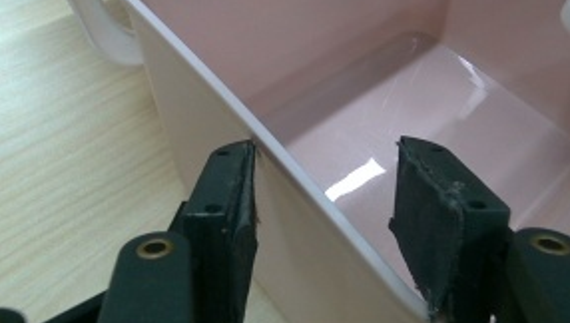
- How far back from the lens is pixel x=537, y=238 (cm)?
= 6.7
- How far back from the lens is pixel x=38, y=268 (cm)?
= 20.5
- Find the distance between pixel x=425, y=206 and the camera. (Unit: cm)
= 8.3
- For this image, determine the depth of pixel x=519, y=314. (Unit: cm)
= 6.5
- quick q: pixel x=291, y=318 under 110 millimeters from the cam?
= no
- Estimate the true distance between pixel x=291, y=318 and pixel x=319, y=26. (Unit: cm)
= 16.0
